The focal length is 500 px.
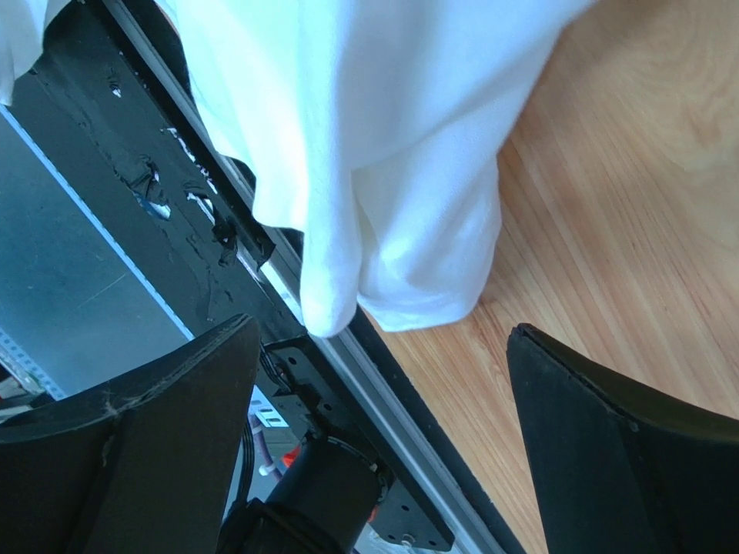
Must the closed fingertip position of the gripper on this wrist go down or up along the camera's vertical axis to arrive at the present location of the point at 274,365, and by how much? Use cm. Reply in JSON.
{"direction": "down", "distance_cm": 4.3}

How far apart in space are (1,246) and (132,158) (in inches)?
9.51

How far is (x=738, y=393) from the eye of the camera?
7.53 inches

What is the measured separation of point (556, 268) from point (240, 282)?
186mm

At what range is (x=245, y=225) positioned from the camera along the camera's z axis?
275 millimetres

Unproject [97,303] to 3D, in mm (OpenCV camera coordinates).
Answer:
(-221, 22, 407)

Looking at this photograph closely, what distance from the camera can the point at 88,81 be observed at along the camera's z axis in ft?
0.86

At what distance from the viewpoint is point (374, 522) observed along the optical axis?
15.40 inches

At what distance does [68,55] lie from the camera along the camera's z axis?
10.15 inches

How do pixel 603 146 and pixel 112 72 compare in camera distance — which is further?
pixel 112 72

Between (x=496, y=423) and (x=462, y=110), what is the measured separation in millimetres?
188

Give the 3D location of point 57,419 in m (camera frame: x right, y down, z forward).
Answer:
(-0.047, 0.021, 0.075)

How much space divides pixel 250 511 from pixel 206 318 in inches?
5.00

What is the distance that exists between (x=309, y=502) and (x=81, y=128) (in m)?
0.25

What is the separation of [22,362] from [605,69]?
68.8 cm

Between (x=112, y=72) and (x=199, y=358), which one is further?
(x=112, y=72)

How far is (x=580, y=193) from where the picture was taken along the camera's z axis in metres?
0.18

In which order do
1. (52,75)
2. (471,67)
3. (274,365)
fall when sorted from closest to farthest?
(471,67) → (52,75) → (274,365)

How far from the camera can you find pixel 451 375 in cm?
26.5

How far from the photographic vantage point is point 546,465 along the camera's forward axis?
0.11m

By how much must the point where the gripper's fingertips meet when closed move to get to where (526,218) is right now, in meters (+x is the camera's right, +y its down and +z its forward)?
(0.058, -0.040, 0.043)

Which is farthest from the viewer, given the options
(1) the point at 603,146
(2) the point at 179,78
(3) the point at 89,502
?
(2) the point at 179,78

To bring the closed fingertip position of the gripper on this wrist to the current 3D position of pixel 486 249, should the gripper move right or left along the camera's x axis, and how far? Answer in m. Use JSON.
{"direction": "right", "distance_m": 0.040}

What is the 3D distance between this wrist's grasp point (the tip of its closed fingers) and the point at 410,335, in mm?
115

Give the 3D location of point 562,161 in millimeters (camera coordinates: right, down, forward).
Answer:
(68, -41, 173)

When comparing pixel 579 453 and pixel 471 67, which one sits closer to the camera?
pixel 579 453

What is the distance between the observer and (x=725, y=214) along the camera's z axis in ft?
0.52
